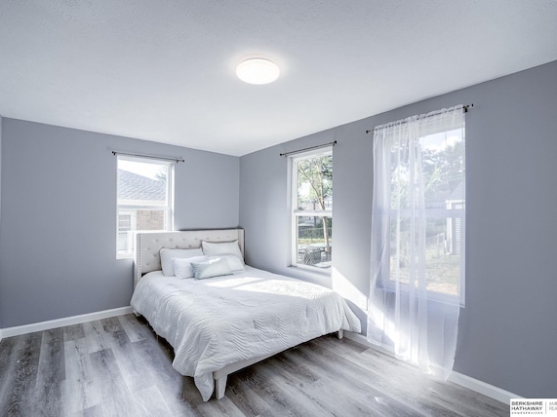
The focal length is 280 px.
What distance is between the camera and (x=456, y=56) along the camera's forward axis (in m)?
1.94

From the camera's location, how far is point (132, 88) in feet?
7.64

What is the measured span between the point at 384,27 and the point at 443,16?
0.29m

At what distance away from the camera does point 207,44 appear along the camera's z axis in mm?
1741

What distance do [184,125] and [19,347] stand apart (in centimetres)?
289

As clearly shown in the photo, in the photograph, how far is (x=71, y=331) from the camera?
3171 millimetres

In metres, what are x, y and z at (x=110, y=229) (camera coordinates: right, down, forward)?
(-2.23, 0.28, 3.67)

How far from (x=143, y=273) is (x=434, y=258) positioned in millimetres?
3445

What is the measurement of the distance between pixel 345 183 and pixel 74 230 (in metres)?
3.35

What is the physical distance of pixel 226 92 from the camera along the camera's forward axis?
2.43 metres

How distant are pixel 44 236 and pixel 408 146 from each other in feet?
13.4

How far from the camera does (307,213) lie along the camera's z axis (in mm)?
3893

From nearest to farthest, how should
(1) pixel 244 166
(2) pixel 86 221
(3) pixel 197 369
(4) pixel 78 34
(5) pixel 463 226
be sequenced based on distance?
(4) pixel 78 34 → (3) pixel 197 369 → (5) pixel 463 226 → (2) pixel 86 221 → (1) pixel 244 166

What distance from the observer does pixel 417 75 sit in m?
2.19

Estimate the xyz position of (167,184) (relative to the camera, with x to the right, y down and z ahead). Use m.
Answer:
(-1.71, -0.36, 4.26)

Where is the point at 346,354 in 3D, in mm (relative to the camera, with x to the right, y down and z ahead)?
(676, 1454, 2842)

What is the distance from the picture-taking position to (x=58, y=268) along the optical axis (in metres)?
3.29

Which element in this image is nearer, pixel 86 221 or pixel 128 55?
pixel 128 55

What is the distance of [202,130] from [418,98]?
240 centimetres

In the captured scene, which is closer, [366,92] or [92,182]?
[366,92]

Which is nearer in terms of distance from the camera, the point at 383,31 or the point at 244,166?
the point at 383,31

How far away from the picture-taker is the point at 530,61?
201 centimetres

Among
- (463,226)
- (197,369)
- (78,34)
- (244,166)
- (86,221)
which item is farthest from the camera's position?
(244,166)
